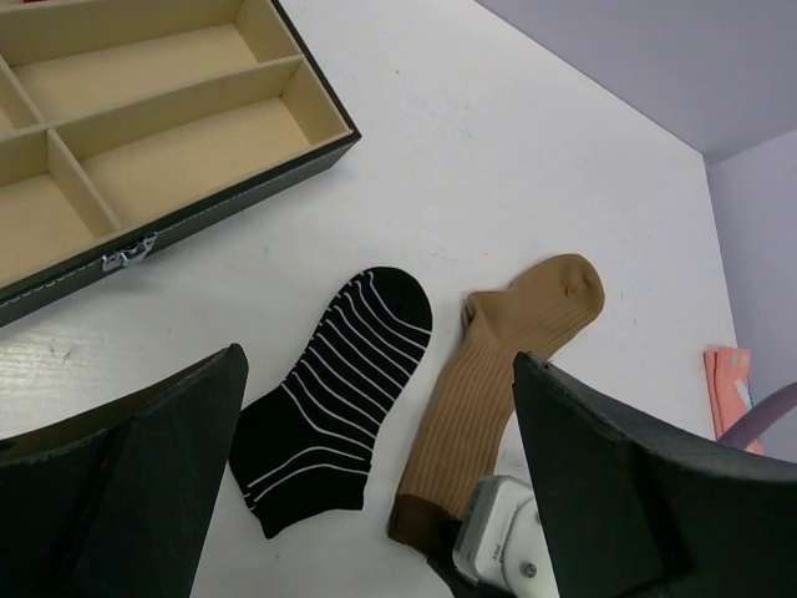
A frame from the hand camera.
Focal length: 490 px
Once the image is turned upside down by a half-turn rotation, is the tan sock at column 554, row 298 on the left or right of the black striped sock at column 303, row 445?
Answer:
Left
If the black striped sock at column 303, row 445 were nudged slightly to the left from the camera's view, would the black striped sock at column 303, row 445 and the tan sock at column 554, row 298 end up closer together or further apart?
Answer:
Further apart
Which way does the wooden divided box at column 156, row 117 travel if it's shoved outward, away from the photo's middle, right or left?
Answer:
Left
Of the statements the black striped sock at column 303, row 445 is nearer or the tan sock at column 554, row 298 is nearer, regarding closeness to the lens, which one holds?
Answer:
The black striped sock is nearer
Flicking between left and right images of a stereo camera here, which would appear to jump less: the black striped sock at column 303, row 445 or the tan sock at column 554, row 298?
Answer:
The tan sock
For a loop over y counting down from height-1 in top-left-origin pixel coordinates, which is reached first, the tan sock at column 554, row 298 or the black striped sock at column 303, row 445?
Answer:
The black striped sock
